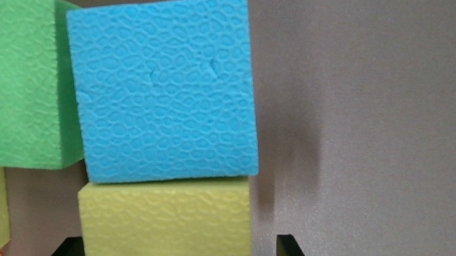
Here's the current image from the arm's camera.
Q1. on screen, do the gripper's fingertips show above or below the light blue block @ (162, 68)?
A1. Below

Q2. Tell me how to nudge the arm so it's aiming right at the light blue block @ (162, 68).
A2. 0.1 inches left; 3.3 inches up

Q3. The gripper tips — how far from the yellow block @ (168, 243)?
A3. Approximately 2.3 inches

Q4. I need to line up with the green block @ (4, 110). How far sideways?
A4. 2.2 inches left

